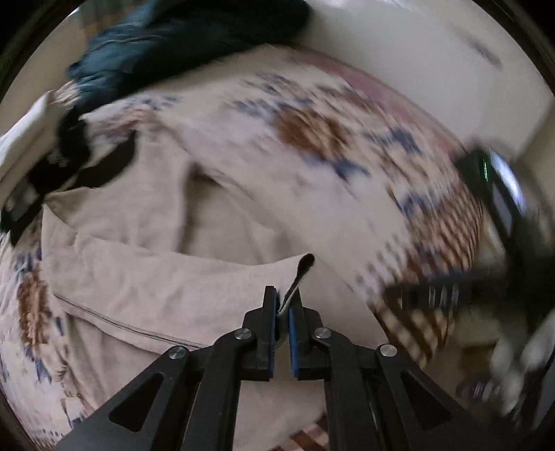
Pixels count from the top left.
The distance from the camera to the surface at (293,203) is 248 millimetres.
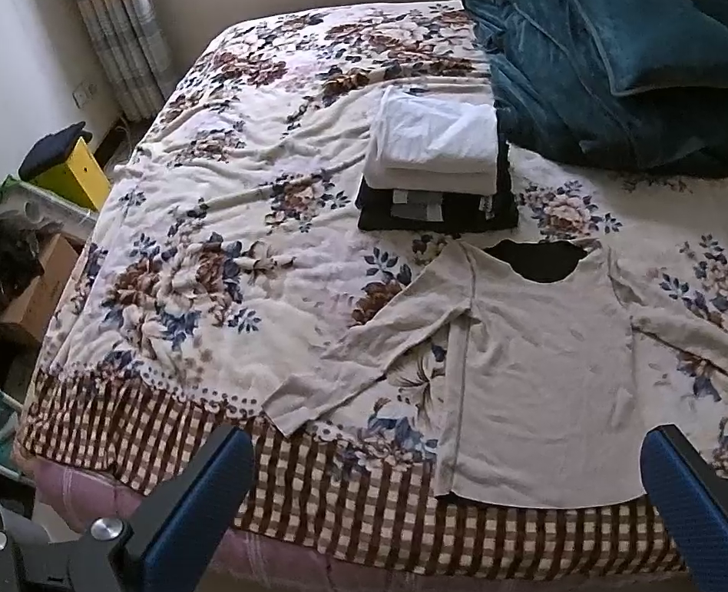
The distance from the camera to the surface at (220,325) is 807 millimetres.
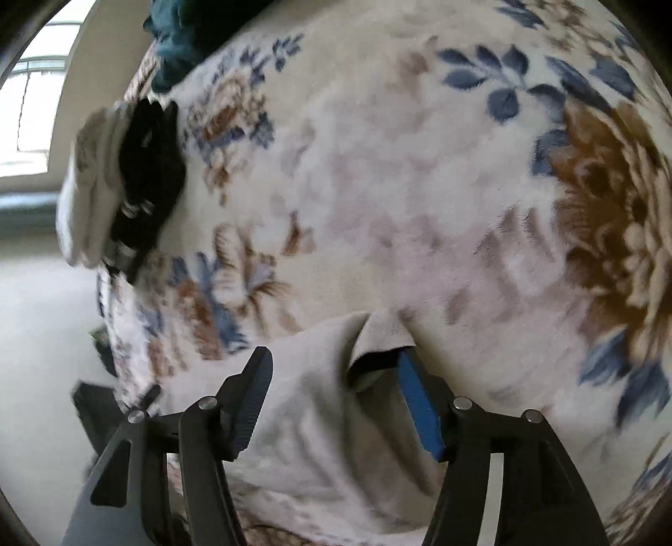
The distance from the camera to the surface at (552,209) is 99 millimetres.
